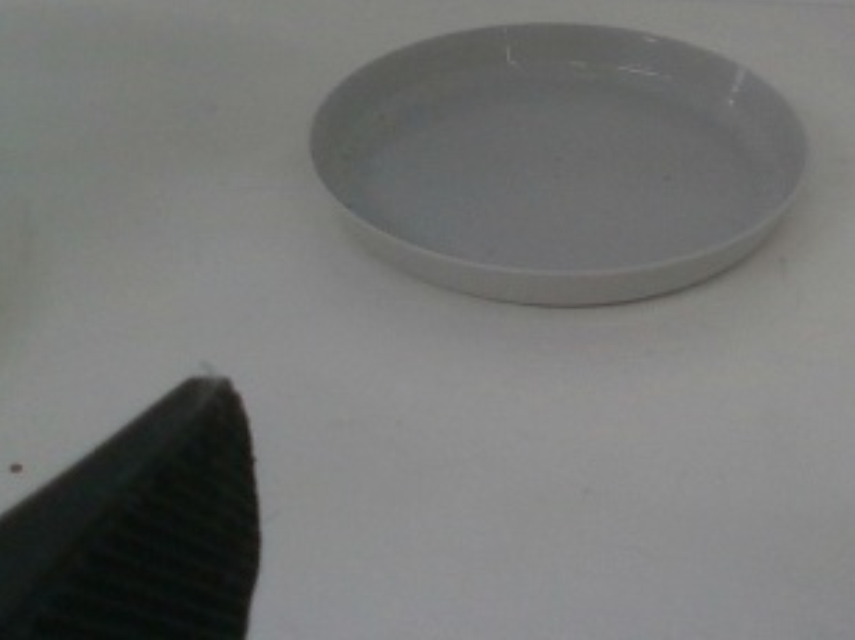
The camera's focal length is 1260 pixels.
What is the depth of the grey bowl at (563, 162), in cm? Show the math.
Physical span ≈ 17.6 cm
Opposite edges: (316, 165), (803, 165)
Span in pixels = 803 - 316 = 487 px
Depth = focal length · physical span / span in pixels = 1260 · 17.6 / 487 = 45.5 cm
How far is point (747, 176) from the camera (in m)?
0.470
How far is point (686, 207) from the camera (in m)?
0.452
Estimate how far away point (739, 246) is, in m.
0.411
